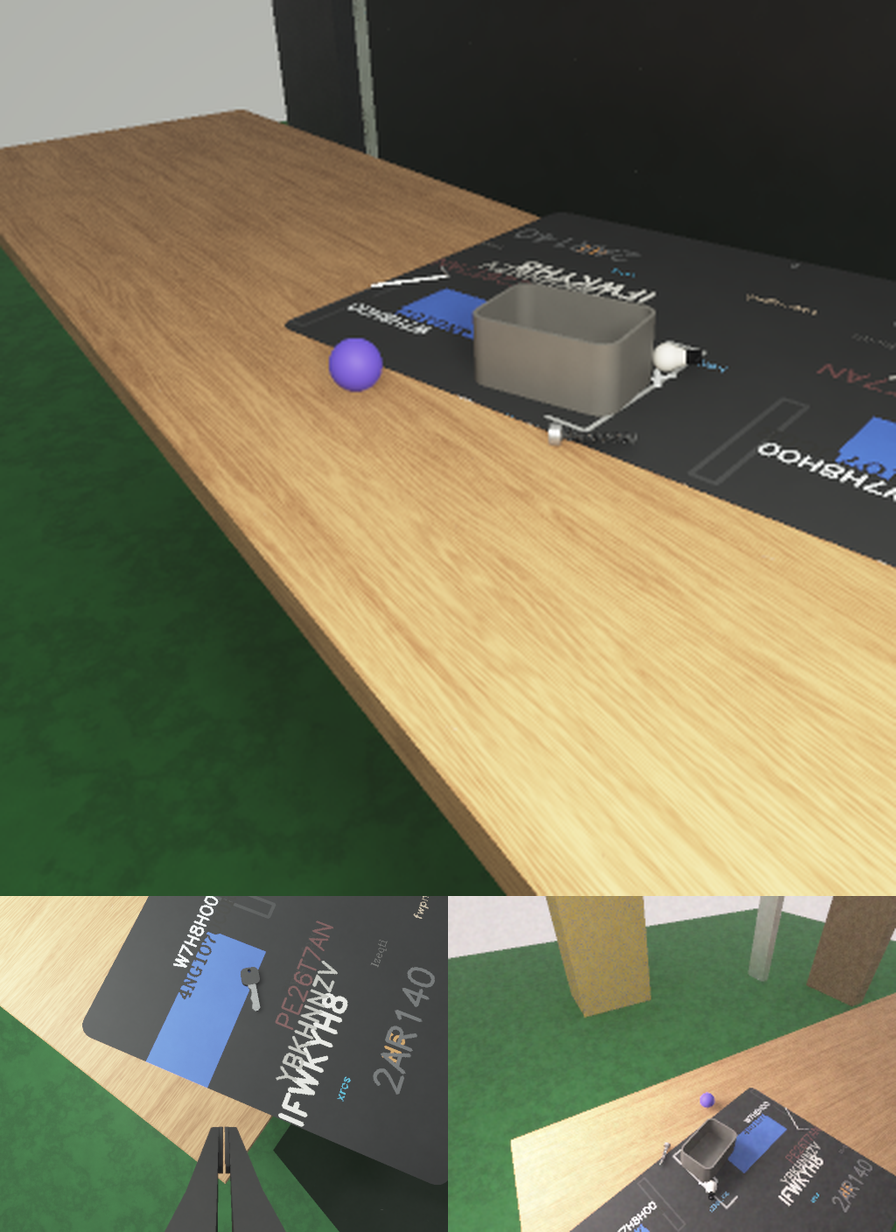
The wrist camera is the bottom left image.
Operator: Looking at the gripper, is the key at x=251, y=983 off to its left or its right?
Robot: Right
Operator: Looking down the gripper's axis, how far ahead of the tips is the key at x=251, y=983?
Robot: 14.6 centimetres
